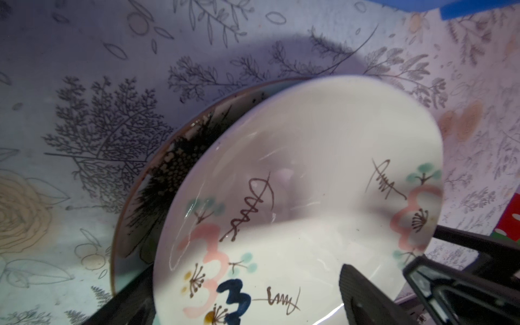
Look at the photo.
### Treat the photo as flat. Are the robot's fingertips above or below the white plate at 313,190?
below

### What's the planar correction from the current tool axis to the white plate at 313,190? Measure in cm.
right by 3.9 cm / up by 2.7 cm

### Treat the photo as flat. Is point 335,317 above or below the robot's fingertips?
below

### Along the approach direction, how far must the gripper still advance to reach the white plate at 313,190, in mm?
roughly 33 mm

